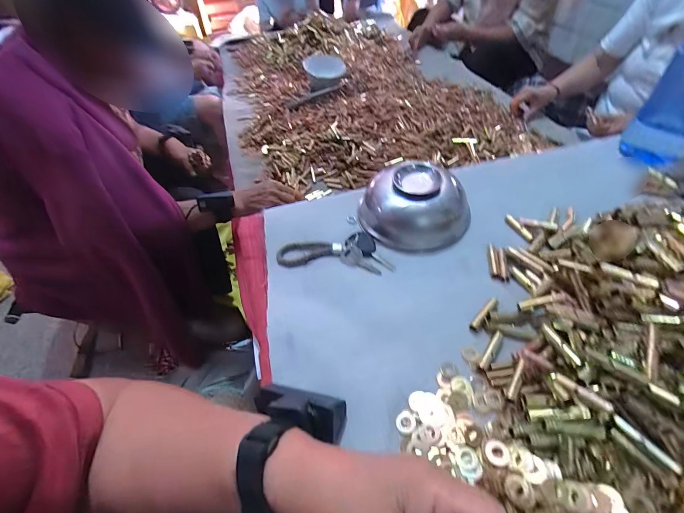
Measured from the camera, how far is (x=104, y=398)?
283mm

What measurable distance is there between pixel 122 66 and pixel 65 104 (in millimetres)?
349

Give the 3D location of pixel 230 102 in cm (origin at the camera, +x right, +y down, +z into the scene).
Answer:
(-42.0, -58.3, 127.6)

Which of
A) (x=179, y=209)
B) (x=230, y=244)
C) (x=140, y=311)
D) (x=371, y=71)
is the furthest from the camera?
(x=371, y=71)

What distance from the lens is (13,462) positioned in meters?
0.207

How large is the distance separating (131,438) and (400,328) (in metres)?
0.243

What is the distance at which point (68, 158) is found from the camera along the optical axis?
57.6 cm

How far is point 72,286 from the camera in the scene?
30.02 inches

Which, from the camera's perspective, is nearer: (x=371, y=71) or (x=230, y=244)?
(x=230, y=244)

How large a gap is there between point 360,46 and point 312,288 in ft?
4.910

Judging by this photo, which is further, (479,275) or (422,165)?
(422,165)

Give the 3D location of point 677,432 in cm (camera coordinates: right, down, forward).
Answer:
(23.9, 12.5, 24.0)

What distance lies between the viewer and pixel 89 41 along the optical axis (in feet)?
2.692

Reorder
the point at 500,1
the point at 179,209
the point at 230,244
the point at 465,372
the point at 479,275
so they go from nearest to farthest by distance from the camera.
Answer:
the point at 465,372 → the point at 479,275 → the point at 179,209 → the point at 230,244 → the point at 500,1

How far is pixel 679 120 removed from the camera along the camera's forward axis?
0.468m

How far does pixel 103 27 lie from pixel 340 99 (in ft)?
2.134

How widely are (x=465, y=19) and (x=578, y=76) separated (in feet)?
3.274

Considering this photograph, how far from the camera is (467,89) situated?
3.579ft

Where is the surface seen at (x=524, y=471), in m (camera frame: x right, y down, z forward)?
(0.132, 0.156, 0.245)

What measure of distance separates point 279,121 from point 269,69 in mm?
546

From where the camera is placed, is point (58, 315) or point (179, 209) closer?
point (179, 209)

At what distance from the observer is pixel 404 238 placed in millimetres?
413

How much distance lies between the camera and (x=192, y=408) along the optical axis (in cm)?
28.0
